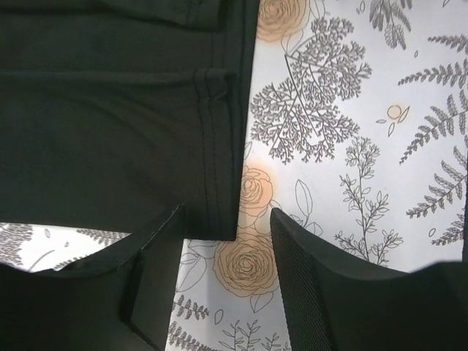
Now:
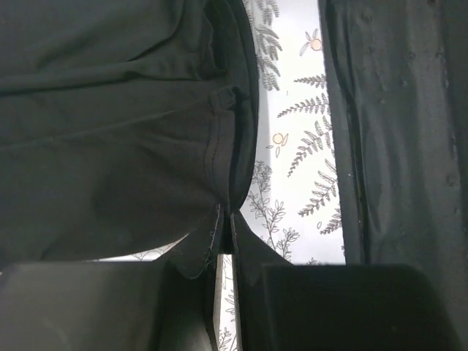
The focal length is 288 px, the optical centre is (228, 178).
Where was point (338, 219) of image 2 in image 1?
[460, 228]
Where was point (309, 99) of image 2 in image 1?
[445, 66]
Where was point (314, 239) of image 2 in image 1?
[422, 249]
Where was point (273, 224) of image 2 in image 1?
[371, 221]
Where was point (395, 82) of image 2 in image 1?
out of view
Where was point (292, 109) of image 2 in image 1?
[419, 76]
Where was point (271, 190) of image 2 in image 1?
[374, 177]
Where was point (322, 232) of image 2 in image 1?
[434, 242]
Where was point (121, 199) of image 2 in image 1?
[176, 161]
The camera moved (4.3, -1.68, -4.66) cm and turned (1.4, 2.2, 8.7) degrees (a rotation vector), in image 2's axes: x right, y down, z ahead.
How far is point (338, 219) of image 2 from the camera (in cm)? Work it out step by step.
Same point in image 1: (460, 228)
Lens distortion: small
Corrected for the turn = (460, 228) rotated by (-1.4, -2.2, -8.7) degrees = (448, 200)
Parallax in x = 448 - 338 = 110 px
Pixels from centre = 448 - 228 = 220 px
Depth = (focal length · move right - pixels from centre · move ahead) / parallax = (288 · 4.3 - 220 · (-4.66)) / 110 = (1238.4 - (-1025.2)) / 110 = 2263.6 / 110 = 20.6 cm
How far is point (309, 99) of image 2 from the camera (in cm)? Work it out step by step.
Same point in image 1: (445, 66)
Lens distortion: small
Corrected for the turn = (445, 66) rotated by (-1.4, -2.2, -8.7) degrees = (408, 47)
Parallax in x = 408 - 309 = 99 px
Pixels from centre = 408 - 228 = 180 px
Depth = (focal length · move right - pixels from centre · move ahead) / parallax = (288 · 4.3 - 180 · (-4.66)) / 99 = (1238.4 - (-838.8)) / 99 = 2077.2 / 99 = 21.0 cm
